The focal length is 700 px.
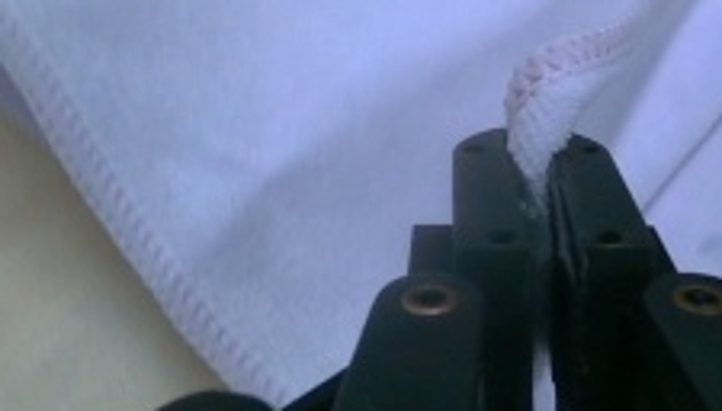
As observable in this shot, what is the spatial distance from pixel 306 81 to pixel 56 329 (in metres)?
0.07

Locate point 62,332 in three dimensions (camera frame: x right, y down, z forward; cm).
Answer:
(-5.1, 2.2, 13.1)

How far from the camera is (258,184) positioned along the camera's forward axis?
0.472 feet

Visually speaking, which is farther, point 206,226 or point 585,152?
point 206,226

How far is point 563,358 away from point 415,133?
0.318ft

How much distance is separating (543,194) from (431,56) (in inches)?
3.80

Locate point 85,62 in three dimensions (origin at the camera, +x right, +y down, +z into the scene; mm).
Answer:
(-47, -25, 126)

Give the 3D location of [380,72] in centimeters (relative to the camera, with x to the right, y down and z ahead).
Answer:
(0.5, -3.4, 17.6)

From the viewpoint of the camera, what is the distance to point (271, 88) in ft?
0.54

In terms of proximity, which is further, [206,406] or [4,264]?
[4,264]

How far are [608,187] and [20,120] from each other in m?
0.11

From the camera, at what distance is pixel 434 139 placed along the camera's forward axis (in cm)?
17.4

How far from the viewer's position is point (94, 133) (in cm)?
11.8

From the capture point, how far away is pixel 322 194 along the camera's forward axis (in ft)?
0.50

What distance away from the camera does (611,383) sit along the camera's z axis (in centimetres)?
7.6

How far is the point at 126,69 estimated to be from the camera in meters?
0.14

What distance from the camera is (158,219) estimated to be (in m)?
0.12

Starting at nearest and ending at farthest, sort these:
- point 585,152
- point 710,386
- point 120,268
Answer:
point 710,386, point 585,152, point 120,268

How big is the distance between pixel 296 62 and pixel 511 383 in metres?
0.11

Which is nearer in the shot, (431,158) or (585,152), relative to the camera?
(585,152)

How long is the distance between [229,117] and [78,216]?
0.119 ft

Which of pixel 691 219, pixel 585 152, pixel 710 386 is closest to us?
pixel 710 386

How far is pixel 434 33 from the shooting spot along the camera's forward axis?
187mm
